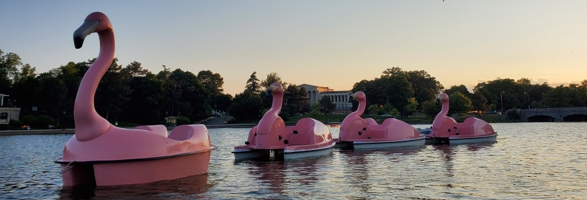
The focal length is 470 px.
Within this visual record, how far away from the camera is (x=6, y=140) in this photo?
34803mm

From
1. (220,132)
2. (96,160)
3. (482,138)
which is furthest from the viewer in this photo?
(220,132)

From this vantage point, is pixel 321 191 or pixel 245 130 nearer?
pixel 321 191

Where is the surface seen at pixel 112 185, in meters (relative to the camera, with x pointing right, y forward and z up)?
(-4.12, 10.67, -1.94)

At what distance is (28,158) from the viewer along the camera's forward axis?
20.4 metres

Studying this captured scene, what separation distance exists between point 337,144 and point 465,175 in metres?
12.1

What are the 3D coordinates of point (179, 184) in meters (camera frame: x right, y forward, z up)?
(-2.79, 11.53, -2.08)

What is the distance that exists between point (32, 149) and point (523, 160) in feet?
80.1

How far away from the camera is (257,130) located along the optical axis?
1826cm

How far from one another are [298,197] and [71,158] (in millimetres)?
5100

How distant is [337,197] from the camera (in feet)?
32.6

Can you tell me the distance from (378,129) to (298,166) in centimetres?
985

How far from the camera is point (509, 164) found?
1615 cm

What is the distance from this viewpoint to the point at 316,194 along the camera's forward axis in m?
10.3

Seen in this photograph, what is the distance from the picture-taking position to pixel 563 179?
12.4m

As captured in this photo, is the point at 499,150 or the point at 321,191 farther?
the point at 499,150

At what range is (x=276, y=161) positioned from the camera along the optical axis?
1773 centimetres

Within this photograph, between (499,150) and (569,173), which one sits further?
(499,150)

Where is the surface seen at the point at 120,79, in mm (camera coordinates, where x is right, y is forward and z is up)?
(-27755, 75168, 3282)

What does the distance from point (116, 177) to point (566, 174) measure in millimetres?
12145

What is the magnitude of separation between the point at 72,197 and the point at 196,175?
12.2 feet

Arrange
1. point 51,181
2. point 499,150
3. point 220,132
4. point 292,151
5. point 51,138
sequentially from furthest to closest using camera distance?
1. point 220,132
2. point 51,138
3. point 499,150
4. point 292,151
5. point 51,181

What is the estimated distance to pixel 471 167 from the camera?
1539 centimetres
